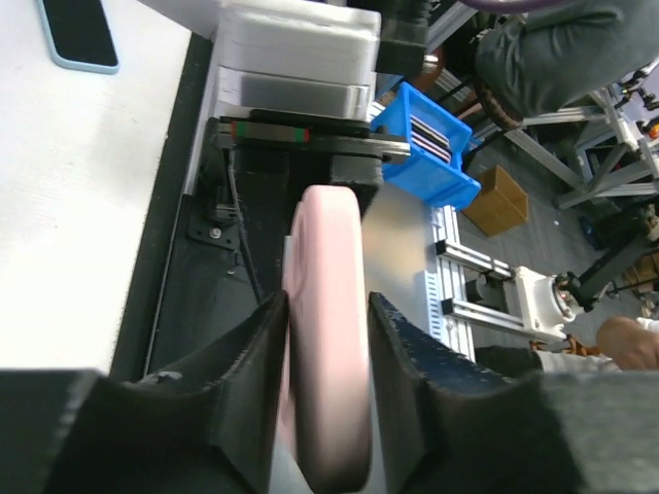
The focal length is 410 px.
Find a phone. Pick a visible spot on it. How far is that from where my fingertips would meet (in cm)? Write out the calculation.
Where the fingertips would meet: at (327, 299), depth ~ 14.9 cm
Phone: at (78, 38), depth ~ 49.9 cm
Ahead = object depth - fingertip depth = 49.9 - 14.9 = 35.0 cm
Right of the fingertips ~ -31.5 cm
Down from the fingertips ~ -28.6 cm
Straight-line distance = sqrt(ahead**2 + right**2 + down**2) = sqrt(35.0**2 + (-31.5)**2 + (-28.6)**2) = 55.1 cm
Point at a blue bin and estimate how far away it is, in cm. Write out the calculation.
Location: (436, 180)
Edge pixels: (376, 117), (478, 190)
Span in the image = sqrt((478 - 376)**2 + (190 - 117)**2) = 125 px
Real span ~ 24.9 cm
Distance from the camera = focal length * real span / span in the image = 410 * 24.9 / 125 = 81.7 cm
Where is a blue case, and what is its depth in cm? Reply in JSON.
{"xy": [67, 64], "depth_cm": 48.3}
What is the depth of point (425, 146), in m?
0.80
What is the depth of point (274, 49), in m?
0.11
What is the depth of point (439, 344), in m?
0.09
